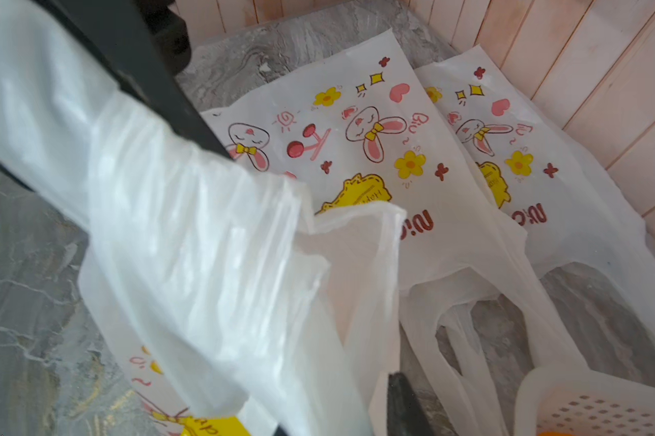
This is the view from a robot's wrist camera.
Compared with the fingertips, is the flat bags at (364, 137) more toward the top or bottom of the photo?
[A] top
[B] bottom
[A]
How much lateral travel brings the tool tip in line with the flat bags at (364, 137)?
Right 0.6 cm.
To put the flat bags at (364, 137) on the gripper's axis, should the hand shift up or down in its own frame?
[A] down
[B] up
[A]
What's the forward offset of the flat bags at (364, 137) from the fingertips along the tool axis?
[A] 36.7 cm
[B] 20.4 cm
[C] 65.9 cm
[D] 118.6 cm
[A]
